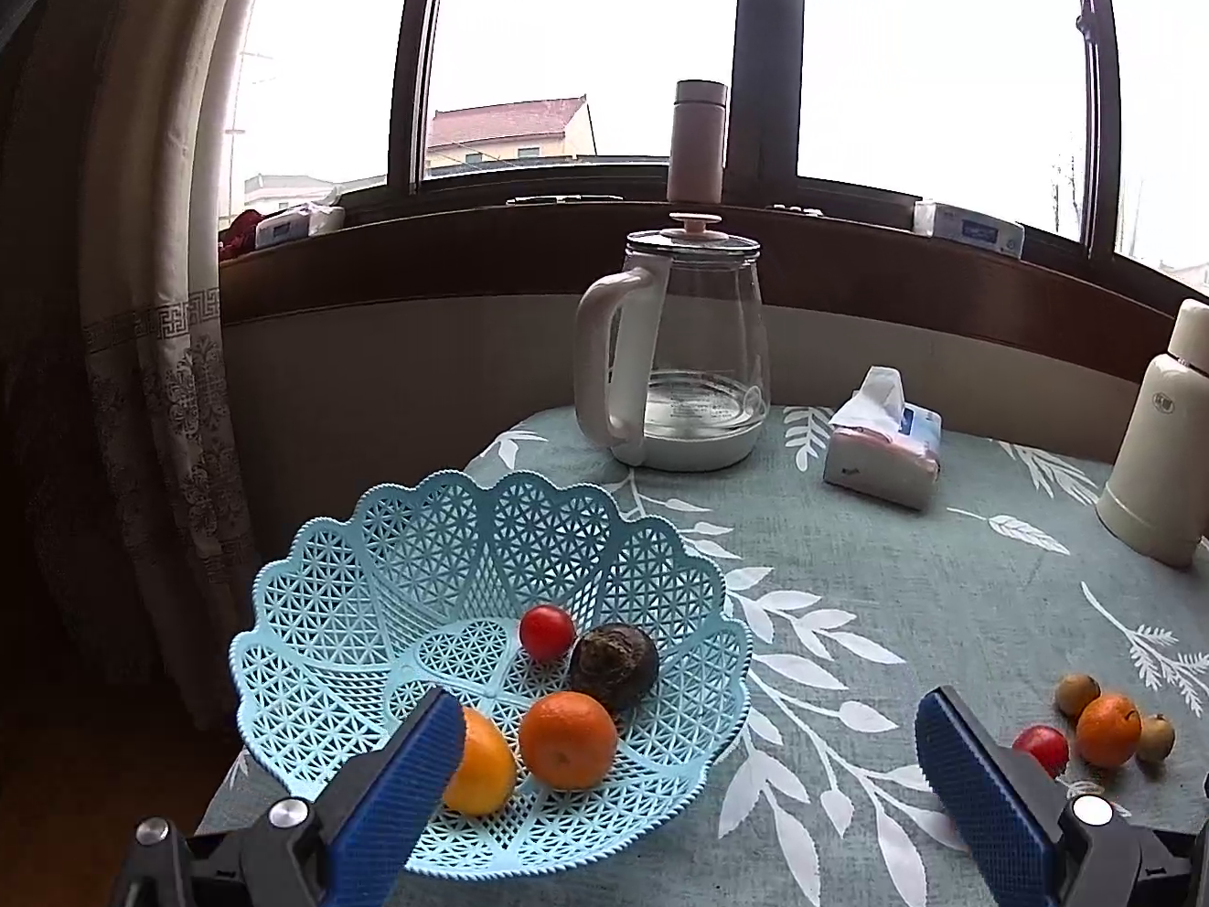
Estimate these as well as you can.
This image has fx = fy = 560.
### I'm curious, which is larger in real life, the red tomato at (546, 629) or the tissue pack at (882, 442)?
tissue pack

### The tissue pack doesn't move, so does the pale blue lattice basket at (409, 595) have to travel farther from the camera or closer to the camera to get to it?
farther

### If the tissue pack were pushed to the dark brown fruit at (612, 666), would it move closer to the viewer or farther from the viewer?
closer

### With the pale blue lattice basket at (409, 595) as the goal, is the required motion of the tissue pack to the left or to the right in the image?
left

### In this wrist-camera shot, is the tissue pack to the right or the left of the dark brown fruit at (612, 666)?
right

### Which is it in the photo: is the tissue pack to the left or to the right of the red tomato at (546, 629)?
right

